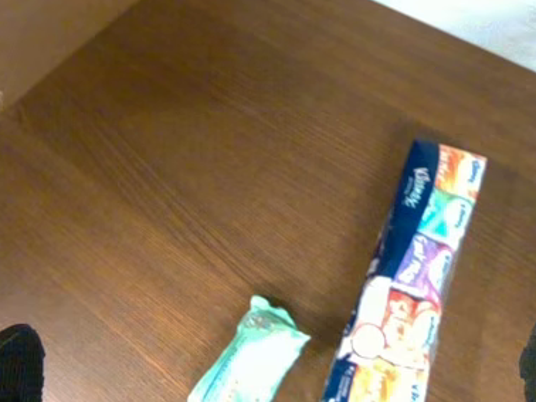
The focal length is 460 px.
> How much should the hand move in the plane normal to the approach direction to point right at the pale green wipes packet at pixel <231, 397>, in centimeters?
To line the gripper up with the pale green wipes packet at pixel <231, 397> in its own frame, it should move 5.5 centimeters to the left and 24.4 centimeters down.
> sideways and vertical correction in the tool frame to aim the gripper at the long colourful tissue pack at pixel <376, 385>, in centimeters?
Shift 5.8 centimeters to the right and 21.7 centimeters down.
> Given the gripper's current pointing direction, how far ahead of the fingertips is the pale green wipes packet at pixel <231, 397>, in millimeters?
That'd be 188 millimeters.
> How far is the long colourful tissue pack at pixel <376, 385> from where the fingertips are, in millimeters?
Around 286 millimeters, I'd say.
